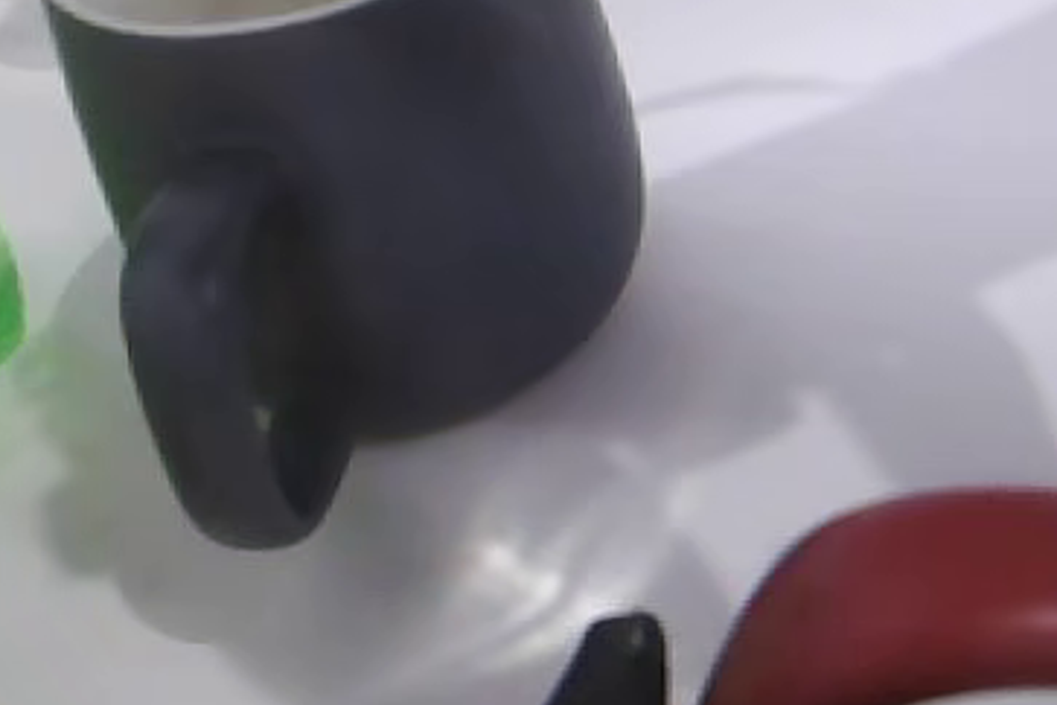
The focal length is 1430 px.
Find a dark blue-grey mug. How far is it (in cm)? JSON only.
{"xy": [327, 21], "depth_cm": 19.0}
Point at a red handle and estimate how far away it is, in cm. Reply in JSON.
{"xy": [944, 592], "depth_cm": 8.0}
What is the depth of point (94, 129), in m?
0.211
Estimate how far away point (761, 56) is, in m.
0.313
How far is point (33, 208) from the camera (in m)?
0.306
